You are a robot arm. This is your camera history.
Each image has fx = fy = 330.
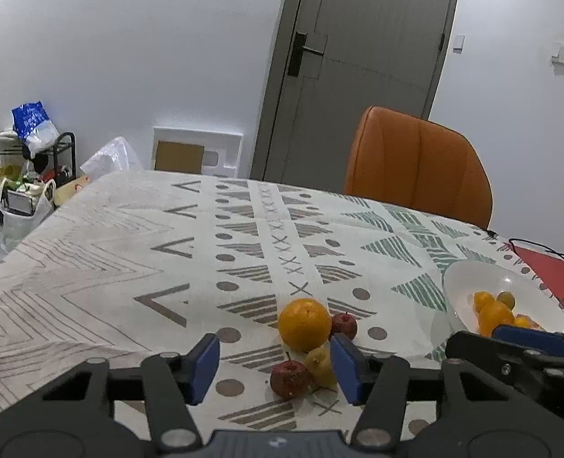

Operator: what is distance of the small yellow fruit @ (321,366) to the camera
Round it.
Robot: 0.2 m
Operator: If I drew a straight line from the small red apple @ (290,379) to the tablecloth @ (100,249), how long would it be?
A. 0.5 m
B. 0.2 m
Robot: B
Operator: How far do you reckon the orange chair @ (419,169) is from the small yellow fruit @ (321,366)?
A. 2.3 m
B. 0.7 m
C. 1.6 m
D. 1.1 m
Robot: B
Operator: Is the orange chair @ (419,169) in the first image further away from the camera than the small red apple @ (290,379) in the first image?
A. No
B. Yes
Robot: B
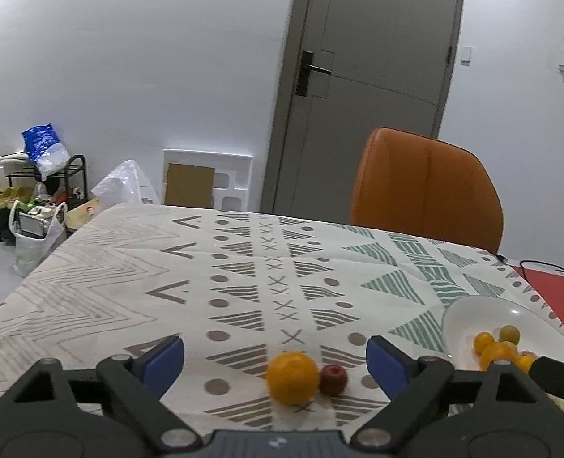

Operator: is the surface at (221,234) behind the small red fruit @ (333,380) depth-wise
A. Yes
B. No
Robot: A
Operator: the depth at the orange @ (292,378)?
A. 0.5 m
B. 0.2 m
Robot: B
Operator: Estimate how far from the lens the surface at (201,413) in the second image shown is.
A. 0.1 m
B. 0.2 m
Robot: B
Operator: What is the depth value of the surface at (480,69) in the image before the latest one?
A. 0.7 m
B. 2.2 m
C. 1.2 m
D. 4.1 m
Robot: C
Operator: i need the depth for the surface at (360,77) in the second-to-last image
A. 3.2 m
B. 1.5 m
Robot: B
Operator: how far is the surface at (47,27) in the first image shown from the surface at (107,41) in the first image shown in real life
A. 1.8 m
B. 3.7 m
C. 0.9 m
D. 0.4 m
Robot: D
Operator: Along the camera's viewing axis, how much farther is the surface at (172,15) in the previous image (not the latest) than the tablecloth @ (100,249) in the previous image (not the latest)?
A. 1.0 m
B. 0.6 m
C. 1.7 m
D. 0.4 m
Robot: A
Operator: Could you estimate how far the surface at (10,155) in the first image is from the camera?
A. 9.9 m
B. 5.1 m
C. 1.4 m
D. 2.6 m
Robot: C
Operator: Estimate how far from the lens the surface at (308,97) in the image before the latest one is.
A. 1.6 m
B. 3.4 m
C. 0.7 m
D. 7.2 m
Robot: A
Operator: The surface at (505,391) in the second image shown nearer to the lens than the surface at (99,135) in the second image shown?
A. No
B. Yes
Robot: B
